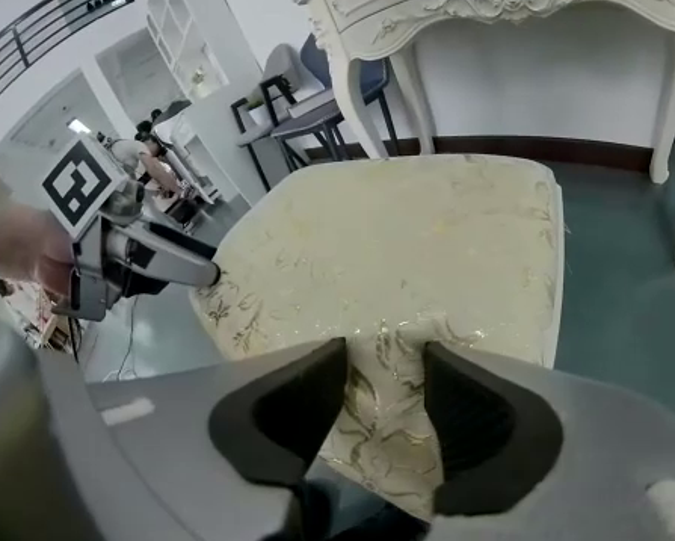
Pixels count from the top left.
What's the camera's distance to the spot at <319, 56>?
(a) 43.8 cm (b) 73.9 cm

b

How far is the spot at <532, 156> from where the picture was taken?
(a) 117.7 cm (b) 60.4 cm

b

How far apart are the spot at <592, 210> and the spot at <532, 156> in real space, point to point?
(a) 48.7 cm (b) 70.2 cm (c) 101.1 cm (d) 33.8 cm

d

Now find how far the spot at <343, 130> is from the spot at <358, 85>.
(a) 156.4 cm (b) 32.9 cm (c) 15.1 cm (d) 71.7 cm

d

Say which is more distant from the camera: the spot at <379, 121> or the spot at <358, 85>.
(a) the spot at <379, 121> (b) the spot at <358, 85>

a

